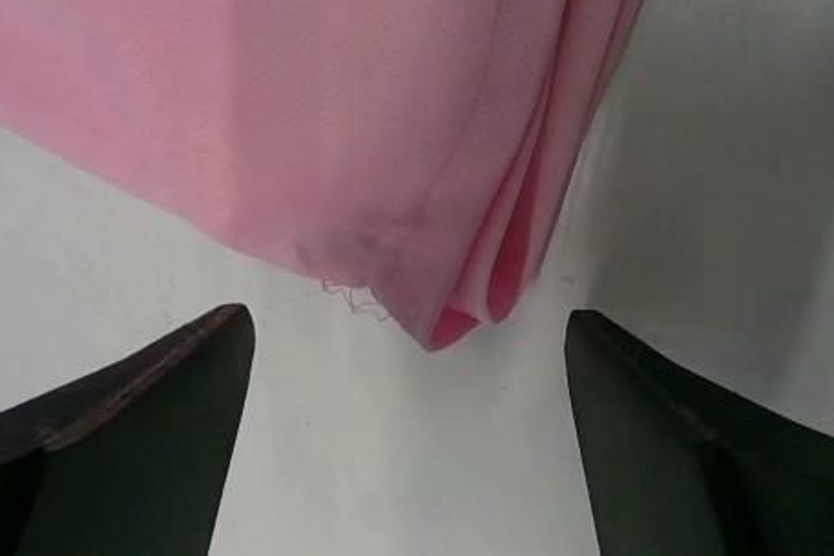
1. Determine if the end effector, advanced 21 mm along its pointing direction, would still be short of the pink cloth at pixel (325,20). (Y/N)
Y
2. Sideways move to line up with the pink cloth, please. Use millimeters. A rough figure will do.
left: 18 mm
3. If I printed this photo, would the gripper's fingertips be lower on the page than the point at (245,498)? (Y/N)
N
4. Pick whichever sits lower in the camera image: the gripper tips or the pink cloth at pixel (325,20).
the gripper tips
